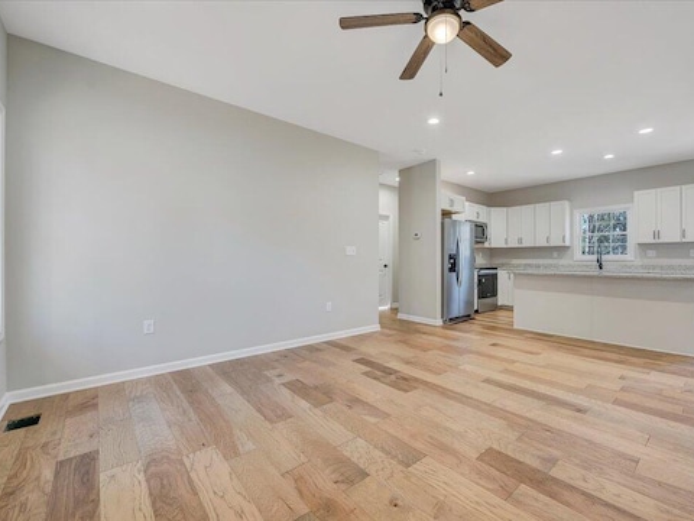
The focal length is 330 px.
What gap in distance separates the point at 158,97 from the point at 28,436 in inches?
110

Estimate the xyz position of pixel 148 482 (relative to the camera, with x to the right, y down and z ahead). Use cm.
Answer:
(-93, 107, 172)

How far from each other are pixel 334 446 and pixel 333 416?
354 millimetres

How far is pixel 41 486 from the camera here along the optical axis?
176 centimetres

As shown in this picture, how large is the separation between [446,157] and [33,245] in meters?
4.80

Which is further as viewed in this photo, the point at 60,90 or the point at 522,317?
the point at 522,317

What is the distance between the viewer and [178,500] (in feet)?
5.16

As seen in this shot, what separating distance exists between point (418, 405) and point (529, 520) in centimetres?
108

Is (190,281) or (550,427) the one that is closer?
(550,427)

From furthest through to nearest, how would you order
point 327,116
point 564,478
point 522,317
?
point 522,317, point 327,116, point 564,478

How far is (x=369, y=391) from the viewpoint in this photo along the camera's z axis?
2596mm

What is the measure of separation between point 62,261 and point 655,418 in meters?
4.51

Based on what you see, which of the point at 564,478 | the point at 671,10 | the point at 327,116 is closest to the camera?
the point at 564,478

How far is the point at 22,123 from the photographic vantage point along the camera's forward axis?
283 centimetres

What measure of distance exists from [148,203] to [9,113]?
1.01m

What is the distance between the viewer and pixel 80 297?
298 centimetres

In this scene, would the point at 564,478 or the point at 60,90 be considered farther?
the point at 60,90

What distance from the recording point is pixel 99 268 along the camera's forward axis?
3053mm

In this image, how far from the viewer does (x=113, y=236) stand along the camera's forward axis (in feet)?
10.2

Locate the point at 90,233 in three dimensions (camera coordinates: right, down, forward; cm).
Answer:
(-208, -22, 303)

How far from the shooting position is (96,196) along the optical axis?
3.05 metres

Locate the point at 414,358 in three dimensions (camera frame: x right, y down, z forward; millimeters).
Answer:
(754, 1041, 3398)

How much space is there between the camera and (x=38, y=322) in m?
2.85
